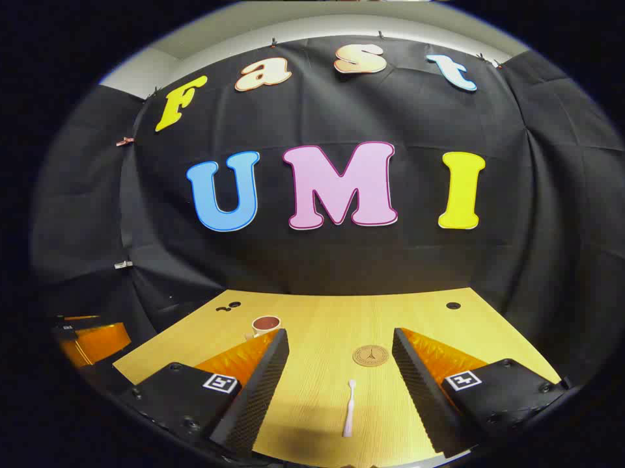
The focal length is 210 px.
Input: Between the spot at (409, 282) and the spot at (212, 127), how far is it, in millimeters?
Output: 1009 mm
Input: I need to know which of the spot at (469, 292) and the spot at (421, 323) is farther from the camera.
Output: the spot at (469, 292)
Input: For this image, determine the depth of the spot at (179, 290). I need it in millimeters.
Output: 823 mm
